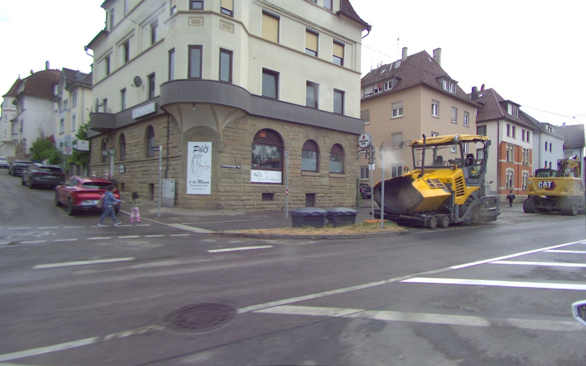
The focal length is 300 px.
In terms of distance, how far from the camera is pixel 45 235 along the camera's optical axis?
8.04 m

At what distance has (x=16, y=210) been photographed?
11.7 m

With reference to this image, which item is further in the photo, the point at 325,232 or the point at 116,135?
the point at 116,135

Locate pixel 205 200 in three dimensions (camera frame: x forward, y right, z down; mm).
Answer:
(15214, -4534, 755)

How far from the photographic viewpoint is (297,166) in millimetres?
18183

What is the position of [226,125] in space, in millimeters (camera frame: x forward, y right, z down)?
(15471, -3547, -2960)

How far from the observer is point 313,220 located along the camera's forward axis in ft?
32.4

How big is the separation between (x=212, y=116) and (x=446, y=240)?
11.5 meters

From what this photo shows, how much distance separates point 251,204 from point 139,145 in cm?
837

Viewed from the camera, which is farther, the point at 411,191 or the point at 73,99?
the point at 73,99

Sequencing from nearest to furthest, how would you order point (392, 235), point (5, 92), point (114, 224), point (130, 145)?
point (392, 235)
point (114, 224)
point (130, 145)
point (5, 92)

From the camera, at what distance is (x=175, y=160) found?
51.3 ft

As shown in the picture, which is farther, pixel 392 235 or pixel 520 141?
pixel 520 141

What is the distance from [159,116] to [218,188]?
5689 mm

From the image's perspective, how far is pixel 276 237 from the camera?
8488 mm

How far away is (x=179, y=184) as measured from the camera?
1530 cm

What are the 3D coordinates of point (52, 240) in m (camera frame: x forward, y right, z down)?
(7.26, -5.86, 1.28)

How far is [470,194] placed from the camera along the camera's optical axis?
13.4 metres

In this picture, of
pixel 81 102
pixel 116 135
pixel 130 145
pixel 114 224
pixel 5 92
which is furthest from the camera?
pixel 5 92

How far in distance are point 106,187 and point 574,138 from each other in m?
79.2

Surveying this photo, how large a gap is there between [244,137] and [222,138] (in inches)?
50.6

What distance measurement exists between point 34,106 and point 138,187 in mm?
48897

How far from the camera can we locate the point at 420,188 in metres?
11.3
